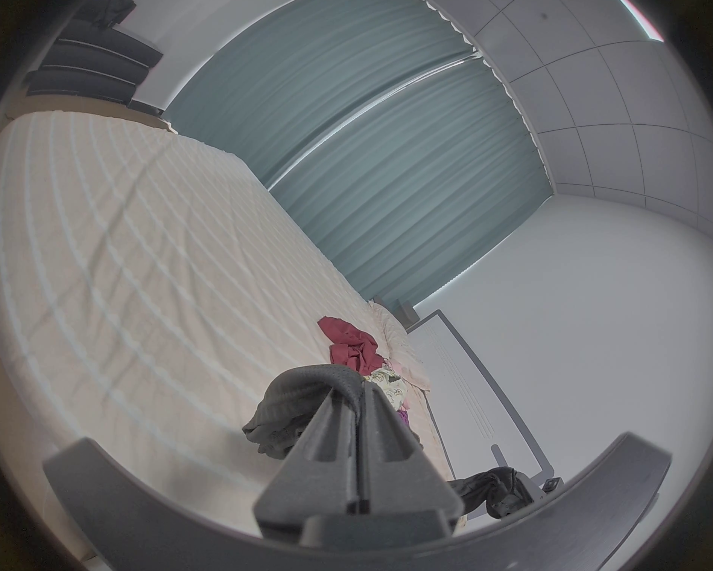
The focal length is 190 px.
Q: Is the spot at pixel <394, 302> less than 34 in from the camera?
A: no
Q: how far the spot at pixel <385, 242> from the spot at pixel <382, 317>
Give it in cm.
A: Looks like 70.5 cm.
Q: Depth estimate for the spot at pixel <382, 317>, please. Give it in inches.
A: Roughly 58.3 in from the viewpoint.
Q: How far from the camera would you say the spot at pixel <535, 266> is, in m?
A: Looks like 1.283 m.
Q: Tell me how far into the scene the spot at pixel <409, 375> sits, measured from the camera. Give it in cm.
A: It's about 113.0 cm away.
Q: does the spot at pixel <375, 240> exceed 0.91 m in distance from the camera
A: yes
